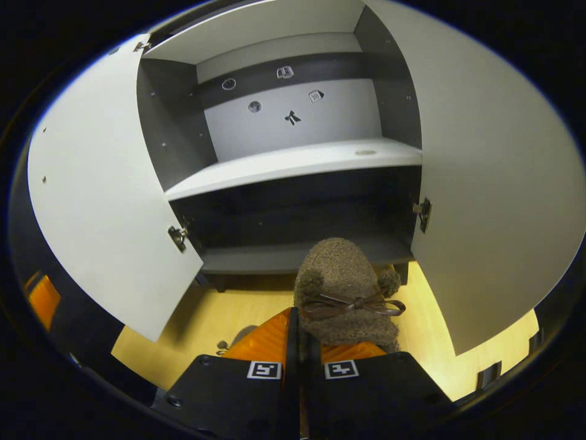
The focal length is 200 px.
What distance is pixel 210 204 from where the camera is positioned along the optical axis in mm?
508

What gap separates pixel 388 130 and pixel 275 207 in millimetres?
416

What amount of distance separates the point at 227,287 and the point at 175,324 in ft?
0.67

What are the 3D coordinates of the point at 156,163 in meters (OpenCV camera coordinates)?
(-0.277, -0.131, 0.309)

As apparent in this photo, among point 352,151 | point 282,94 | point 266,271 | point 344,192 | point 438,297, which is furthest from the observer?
point 344,192

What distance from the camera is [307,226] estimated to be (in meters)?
0.48

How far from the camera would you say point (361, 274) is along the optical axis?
15.1 centimetres

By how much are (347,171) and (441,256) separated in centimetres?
37.9

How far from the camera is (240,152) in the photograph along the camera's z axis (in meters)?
0.54

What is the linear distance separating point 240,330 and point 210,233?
0.948 ft

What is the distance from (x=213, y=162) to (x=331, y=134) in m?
0.36

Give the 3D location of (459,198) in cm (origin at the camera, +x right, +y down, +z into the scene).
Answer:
(19.1, -3.0, 16.4)

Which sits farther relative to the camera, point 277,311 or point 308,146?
point 308,146

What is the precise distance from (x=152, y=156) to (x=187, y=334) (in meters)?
0.47

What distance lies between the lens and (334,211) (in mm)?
520

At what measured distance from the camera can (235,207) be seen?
2.068ft

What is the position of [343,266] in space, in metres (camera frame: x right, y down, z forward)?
(0.044, 0.047, 0.163)

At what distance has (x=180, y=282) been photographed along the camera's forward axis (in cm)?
33.0

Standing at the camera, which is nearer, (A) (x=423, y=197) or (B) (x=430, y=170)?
(B) (x=430, y=170)

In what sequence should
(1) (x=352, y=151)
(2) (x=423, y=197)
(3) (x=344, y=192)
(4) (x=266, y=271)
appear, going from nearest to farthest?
1. (2) (x=423, y=197)
2. (1) (x=352, y=151)
3. (4) (x=266, y=271)
4. (3) (x=344, y=192)

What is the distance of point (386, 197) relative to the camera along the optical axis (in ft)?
1.54

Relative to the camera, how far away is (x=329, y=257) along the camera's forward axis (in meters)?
0.18

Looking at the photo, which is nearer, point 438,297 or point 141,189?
point 438,297
